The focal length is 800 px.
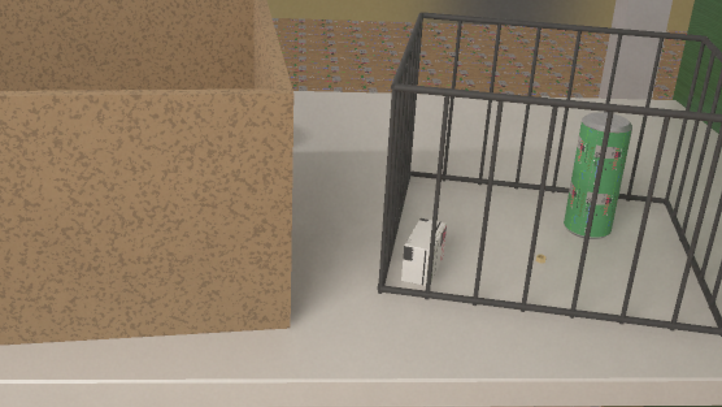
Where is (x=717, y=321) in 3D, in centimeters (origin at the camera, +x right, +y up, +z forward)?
(33.2, -11.0, 75.2)

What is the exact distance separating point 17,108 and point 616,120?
59.1 cm

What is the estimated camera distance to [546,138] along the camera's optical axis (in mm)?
1169

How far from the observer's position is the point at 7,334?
0.673 metres

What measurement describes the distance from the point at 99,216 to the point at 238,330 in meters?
0.160

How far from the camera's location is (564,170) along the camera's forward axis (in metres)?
1.066

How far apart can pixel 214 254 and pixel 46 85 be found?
43.7 cm

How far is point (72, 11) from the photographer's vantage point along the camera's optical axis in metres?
0.936

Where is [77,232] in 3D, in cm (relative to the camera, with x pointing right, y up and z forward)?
(-22.7, -2.3, 64.2)

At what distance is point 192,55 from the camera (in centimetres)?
98.4

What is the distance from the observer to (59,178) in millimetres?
620

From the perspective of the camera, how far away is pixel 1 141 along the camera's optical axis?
0.599 meters

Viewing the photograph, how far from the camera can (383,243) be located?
0.752 metres

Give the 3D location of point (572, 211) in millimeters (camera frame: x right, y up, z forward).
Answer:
(235, -9, 895)

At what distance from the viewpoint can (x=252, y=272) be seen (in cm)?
68.7
